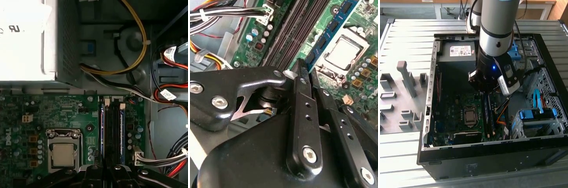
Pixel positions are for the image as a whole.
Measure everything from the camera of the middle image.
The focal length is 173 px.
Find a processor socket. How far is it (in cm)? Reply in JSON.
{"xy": [343, 51], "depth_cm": 21.4}
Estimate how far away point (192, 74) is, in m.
0.080
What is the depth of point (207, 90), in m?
0.076
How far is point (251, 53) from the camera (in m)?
0.219
